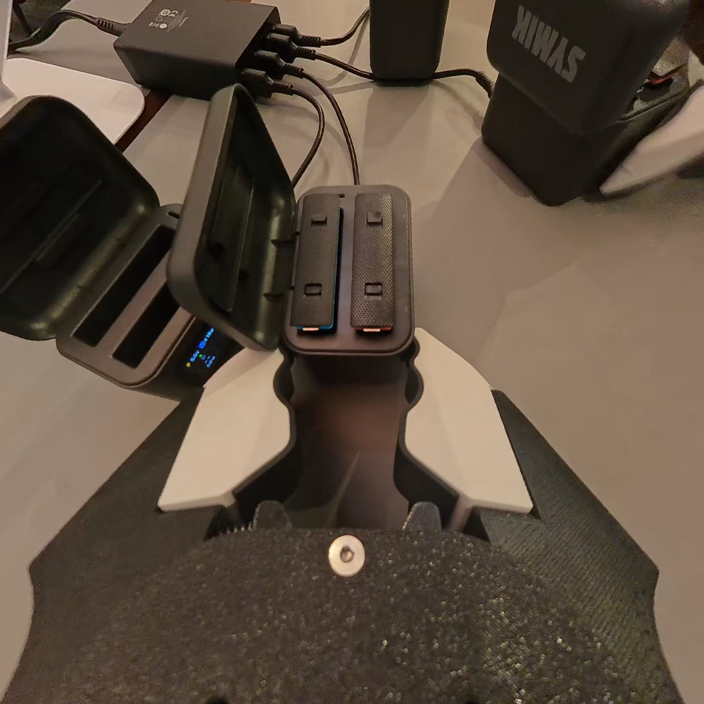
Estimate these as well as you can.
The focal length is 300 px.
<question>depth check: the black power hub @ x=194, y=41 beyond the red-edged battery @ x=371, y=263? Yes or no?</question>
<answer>yes</answer>
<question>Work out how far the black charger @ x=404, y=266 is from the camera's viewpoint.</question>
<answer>0.108 m</answer>
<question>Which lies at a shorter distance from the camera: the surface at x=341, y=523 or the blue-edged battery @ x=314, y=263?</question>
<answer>the blue-edged battery @ x=314, y=263</answer>
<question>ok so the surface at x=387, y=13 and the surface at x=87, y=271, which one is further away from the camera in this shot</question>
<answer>the surface at x=387, y=13</answer>
